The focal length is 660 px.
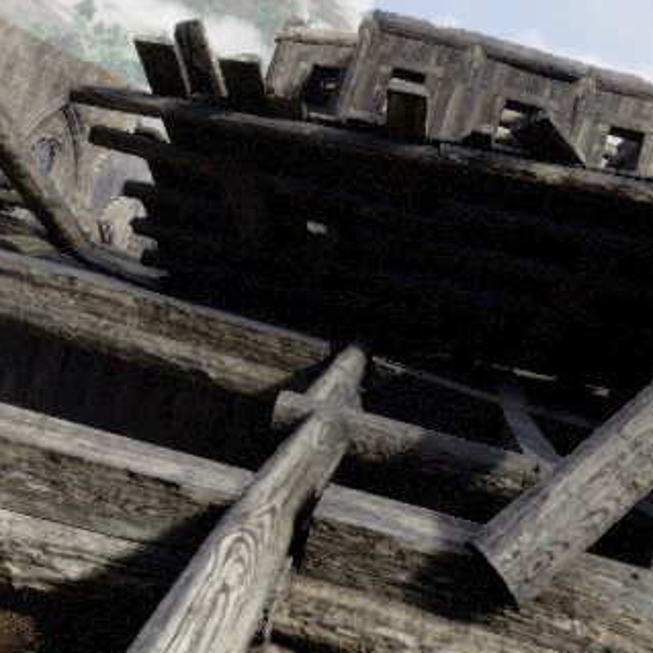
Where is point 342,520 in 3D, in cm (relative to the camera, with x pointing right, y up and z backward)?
(13, -109, -393)

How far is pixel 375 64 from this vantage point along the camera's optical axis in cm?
1258

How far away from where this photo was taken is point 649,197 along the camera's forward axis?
550 cm

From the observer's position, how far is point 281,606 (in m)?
4.00

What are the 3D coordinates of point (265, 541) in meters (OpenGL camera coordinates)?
(-0.27, -1.06, -3.52)

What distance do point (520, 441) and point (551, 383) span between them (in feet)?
12.2

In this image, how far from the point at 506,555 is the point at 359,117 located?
4.05 metres

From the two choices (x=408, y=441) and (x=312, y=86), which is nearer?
(x=408, y=441)

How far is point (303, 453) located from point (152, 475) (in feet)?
3.49

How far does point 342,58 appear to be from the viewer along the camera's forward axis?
49.0ft

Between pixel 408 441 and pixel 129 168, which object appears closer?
pixel 408 441

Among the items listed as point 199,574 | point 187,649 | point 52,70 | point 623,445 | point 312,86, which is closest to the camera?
point 187,649

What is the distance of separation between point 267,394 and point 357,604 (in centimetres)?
426

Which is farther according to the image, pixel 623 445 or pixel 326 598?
pixel 326 598

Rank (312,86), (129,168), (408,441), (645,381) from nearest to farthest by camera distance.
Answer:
(408,441) → (645,381) → (312,86) → (129,168)

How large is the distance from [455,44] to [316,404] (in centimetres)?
938

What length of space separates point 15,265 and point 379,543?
6.29 metres

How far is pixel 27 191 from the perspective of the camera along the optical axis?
899 cm

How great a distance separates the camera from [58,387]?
11.5 metres

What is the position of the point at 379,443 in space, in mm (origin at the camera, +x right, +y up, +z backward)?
(481, -936, -5538)

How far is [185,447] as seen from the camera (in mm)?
11340

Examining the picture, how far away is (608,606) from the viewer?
3.68 metres

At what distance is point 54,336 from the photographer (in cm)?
839
